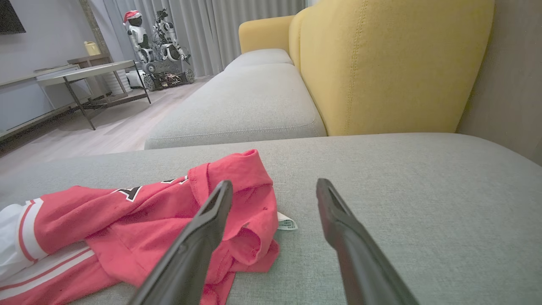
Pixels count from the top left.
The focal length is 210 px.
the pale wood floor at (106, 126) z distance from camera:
182.4 cm
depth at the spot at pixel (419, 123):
49.6 cm
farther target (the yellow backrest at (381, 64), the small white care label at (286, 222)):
The yellow backrest
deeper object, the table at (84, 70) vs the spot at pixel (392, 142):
The table at (84, 70)
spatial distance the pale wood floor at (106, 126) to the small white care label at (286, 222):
222.2 cm
